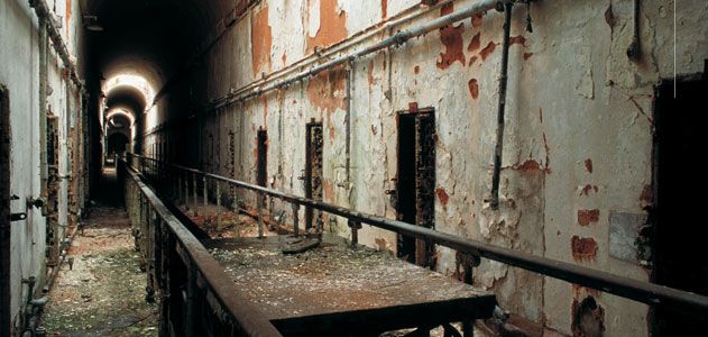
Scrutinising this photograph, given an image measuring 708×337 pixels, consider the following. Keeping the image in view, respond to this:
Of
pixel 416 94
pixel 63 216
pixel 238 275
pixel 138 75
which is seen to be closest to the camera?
pixel 238 275

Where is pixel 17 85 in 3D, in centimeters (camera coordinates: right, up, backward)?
(-273, 67, -438)

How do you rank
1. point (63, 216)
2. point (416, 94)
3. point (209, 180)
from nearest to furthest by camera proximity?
1. point (416, 94)
2. point (63, 216)
3. point (209, 180)

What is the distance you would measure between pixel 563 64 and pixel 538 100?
0.37 meters

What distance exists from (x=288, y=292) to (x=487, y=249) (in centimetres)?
101

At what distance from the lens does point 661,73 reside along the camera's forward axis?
3387 mm

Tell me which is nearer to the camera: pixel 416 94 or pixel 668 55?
pixel 668 55

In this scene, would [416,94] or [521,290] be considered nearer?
[521,290]

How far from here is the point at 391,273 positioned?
3131mm

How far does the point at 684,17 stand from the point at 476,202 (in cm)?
238

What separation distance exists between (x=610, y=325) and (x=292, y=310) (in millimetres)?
2525

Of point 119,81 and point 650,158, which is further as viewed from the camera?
point 119,81

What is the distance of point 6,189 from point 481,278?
3.95m

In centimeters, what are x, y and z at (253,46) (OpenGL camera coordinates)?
(-229, 276, -1223)

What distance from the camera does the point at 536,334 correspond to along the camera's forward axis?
437cm

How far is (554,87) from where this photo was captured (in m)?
4.21

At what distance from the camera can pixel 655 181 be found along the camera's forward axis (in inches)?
135

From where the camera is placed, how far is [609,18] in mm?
3715

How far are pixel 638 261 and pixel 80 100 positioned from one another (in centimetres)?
1225

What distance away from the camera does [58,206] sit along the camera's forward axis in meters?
7.58

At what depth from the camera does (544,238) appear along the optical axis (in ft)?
14.2

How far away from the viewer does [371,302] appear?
250 cm

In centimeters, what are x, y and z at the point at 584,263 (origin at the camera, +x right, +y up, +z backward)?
(170, -70, -399)
